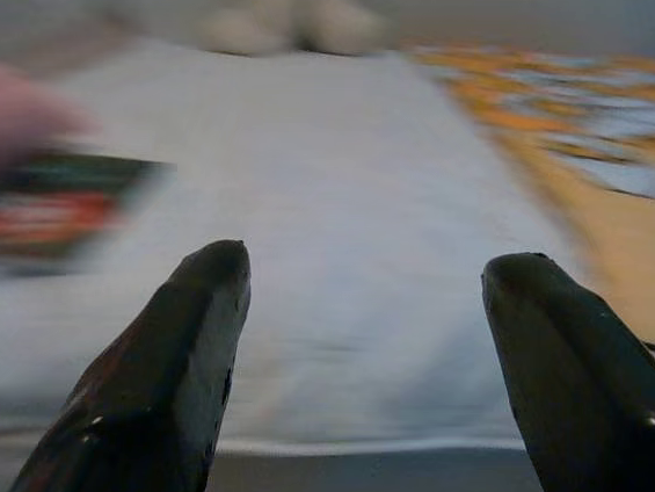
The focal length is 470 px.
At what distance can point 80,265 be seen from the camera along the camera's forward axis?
360mm

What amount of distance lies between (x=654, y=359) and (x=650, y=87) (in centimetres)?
121.5

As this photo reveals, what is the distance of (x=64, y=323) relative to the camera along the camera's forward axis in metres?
0.324

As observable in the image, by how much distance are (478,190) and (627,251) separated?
15.7cm

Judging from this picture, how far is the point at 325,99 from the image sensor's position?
2.791 ft

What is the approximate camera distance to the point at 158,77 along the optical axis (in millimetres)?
899

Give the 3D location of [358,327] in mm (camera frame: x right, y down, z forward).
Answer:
(23, 60, 349)

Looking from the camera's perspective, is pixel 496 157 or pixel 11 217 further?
pixel 496 157

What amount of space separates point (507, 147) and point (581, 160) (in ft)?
0.315

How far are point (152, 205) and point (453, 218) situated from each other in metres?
0.291

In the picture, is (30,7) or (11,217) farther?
(30,7)

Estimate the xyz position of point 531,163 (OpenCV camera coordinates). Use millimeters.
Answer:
(264, -107, 605)

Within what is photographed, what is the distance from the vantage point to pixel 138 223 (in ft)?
1.360

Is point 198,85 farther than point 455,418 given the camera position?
Yes

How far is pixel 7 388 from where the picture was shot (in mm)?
308

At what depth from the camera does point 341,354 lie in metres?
0.337

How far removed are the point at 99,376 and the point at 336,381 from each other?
280mm

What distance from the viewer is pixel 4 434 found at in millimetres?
309

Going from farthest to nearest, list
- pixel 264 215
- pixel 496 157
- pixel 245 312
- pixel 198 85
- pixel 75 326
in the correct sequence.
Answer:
pixel 198 85 → pixel 496 157 → pixel 264 215 → pixel 75 326 → pixel 245 312

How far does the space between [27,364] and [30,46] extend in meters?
0.945

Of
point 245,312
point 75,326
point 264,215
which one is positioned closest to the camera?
point 245,312

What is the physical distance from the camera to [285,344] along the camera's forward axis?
13.21 inches

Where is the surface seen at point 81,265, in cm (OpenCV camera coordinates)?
(-18.8, 1.5, 36.1)
